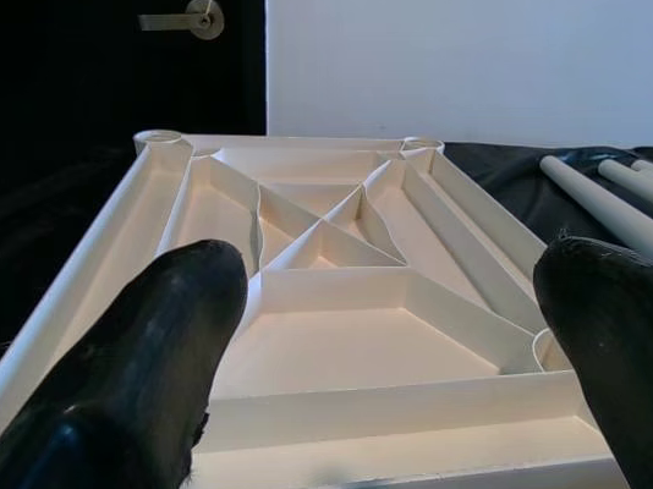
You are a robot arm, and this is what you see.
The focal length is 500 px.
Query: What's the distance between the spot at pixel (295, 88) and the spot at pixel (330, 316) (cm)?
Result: ~52.4cm
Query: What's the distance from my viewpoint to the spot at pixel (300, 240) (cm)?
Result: Looks like 35.5cm.
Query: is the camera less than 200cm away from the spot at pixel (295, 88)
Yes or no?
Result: Yes
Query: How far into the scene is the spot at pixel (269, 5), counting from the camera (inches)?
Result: Its depth is about 27.5in.
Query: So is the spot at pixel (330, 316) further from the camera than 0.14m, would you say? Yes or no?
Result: Yes
